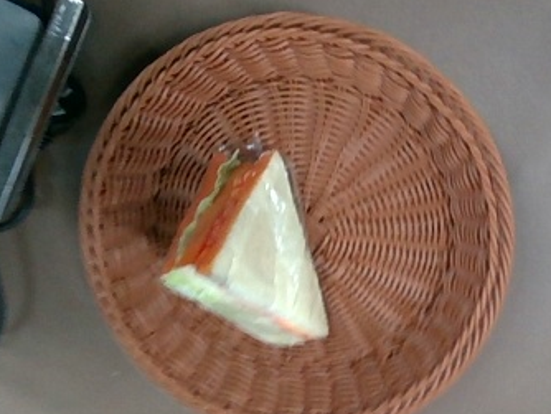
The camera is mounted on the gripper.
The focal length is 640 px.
the sandwich @ (249, 251)/the round reddish-brown basket @ (408, 330) farther from lens = The round reddish-brown basket.
d(the sandwich @ (249, 251), pixel (414, 18)) = 7.8 inches.
lens-to-pixel (414, 18) distance = 17.3 inches.
lens-to-pixel (538, 182) distance = 17.5 inches.
foreground pick, pixel (2, 23) vs pixel (48, 315) = Pixel (2, 23).
